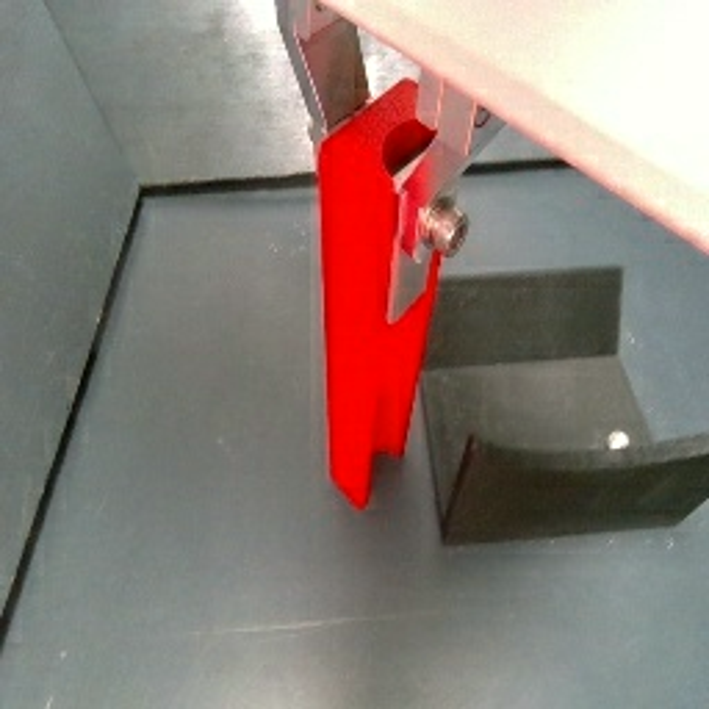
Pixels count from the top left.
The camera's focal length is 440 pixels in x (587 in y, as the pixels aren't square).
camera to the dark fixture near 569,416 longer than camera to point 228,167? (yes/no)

No.

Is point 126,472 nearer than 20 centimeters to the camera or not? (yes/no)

No.

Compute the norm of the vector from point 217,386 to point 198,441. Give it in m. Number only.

0.029

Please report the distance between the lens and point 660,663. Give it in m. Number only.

0.189

